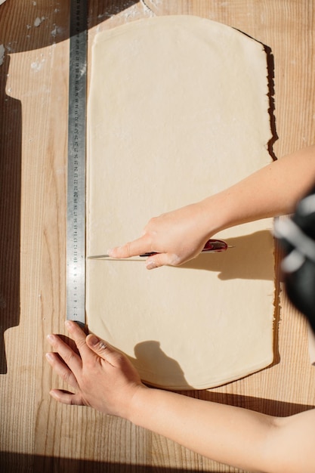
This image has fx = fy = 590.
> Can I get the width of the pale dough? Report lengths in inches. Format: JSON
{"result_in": 9.9}
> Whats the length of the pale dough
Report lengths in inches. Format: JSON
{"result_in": 21.5}
